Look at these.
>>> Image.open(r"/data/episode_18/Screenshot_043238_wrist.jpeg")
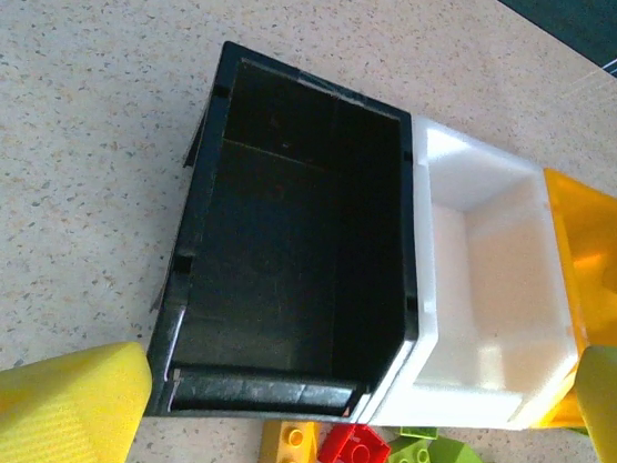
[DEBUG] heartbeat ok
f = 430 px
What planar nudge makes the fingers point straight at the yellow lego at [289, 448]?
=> 3.9 cm left; 15.3 cm down.
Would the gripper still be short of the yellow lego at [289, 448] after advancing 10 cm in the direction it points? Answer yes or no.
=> No.
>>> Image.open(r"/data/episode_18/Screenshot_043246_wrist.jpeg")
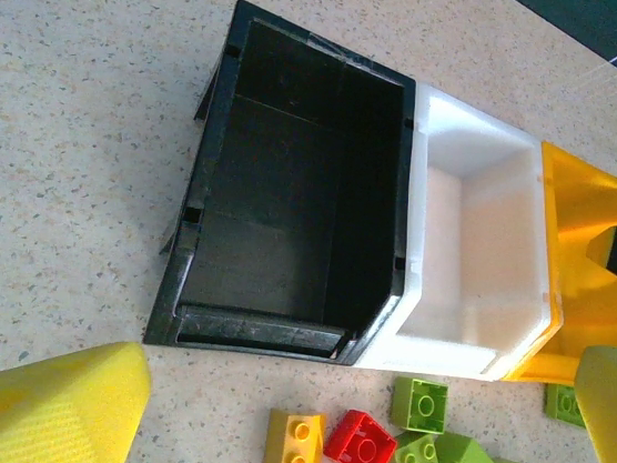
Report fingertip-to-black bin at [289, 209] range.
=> 21.3 cm.
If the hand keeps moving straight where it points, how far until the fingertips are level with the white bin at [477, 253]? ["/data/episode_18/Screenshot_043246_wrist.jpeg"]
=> 23.1 cm.
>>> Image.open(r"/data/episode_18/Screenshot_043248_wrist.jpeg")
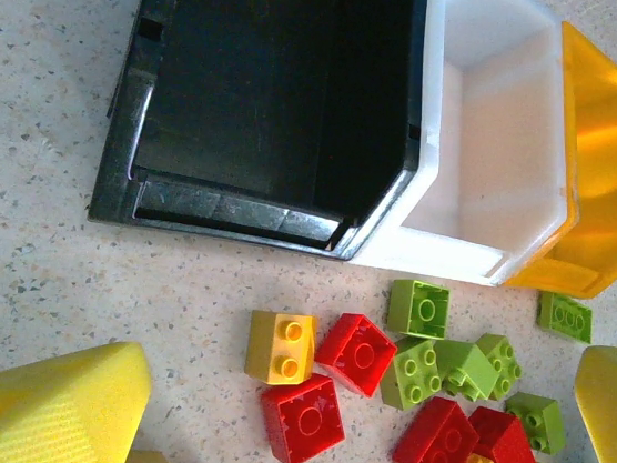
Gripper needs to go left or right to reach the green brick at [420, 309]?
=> Right.
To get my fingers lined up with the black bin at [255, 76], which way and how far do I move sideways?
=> 6.0 cm left.
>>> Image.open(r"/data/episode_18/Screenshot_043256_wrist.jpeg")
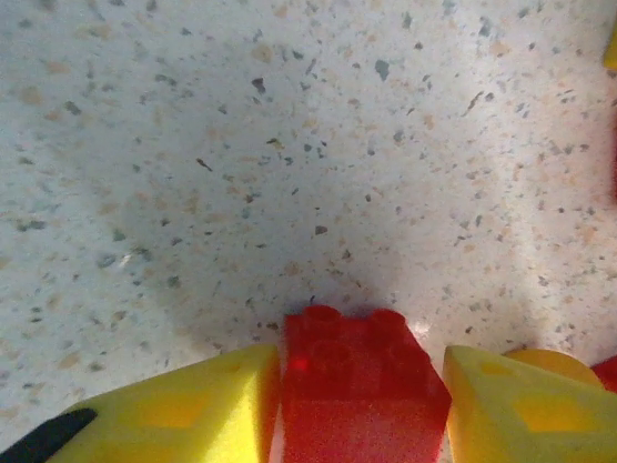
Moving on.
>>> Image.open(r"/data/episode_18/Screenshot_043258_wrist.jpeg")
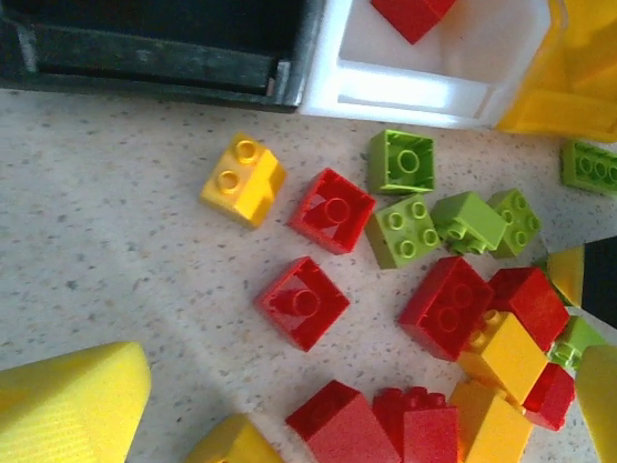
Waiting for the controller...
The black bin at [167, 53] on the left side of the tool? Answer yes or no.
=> Yes.
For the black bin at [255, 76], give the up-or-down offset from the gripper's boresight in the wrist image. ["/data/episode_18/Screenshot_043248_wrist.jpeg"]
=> 2.9 cm up.
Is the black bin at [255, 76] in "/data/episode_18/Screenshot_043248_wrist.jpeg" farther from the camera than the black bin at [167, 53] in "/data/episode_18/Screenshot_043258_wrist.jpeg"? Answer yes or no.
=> Yes.
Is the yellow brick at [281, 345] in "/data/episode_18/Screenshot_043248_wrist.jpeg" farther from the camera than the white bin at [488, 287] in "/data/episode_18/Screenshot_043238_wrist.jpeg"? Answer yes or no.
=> No.
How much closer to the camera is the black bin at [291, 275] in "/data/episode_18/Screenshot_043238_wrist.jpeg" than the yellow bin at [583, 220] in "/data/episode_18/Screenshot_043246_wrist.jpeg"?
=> 12.2 cm.
